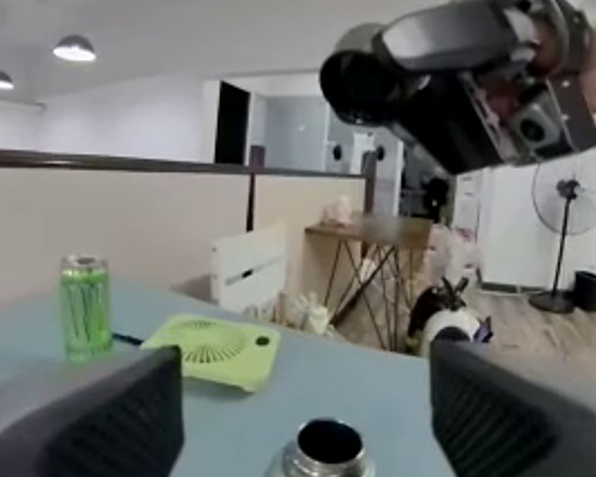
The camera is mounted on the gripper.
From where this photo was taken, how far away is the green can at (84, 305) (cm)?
34.4 centimetres
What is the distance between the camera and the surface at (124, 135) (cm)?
509.7 centimetres
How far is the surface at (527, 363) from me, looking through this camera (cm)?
7.0 centimetres
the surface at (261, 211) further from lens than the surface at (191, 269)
yes
